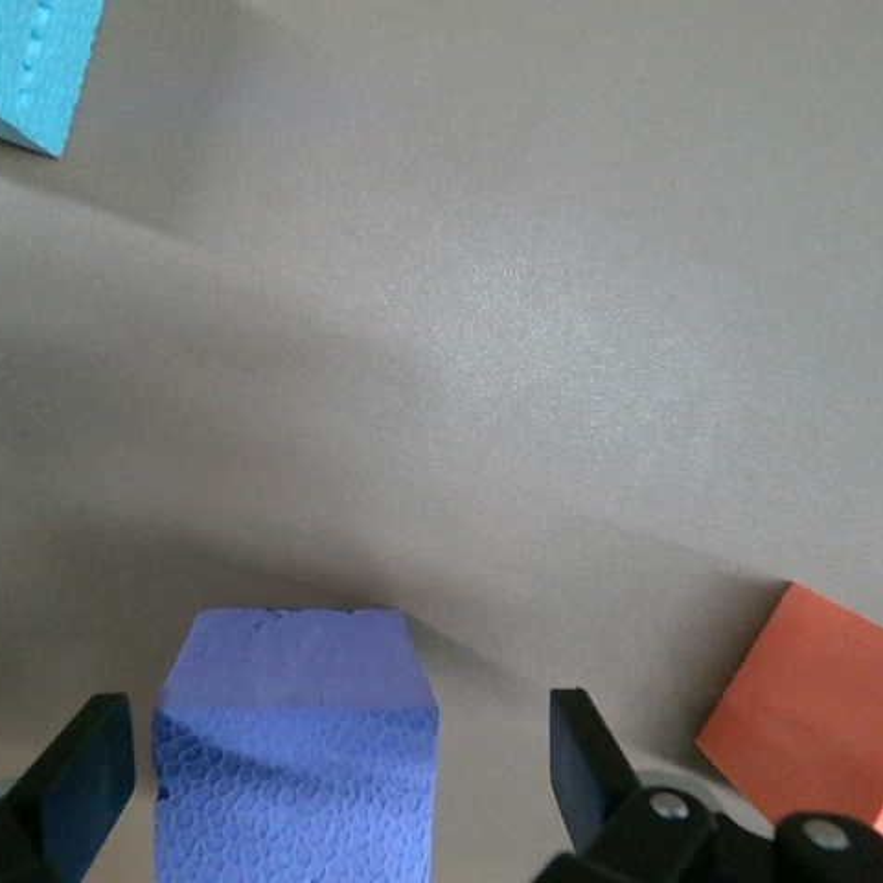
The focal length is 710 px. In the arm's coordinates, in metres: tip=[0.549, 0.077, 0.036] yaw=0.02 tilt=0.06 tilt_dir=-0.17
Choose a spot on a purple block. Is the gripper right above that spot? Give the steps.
Purple block: at (295, 745)
Spot straight below the gripper: (341, 703)
Error right in the picture: about -0.010 m
Error up in the picture: about 0.000 m
Picture right, in the arm's axes = (cos(yaw), sin(yaw)) = (cos(0.02), sin(0.02)) = (1.000, 0.020)
Picture up, in the arm's axes = (-sin(yaw), cos(yaw)) = (-0.020, 1.000)
Move = error right * picture right + error up * picture up = -0.010 * (1.000, 0.020) + 0.000 * (-0.020, 1.000) = (-0.010, 0.000) m
Goal = tip + move = (0.549, 0.077) + (-0.010, 0.000) = (0.539, 0.077) m
Length of the move = sqrt((-0.010)^2 + 0.000^2) = 0.010 m
Lined up (within 0.02 m)? 0.010 < 0.02, so yes
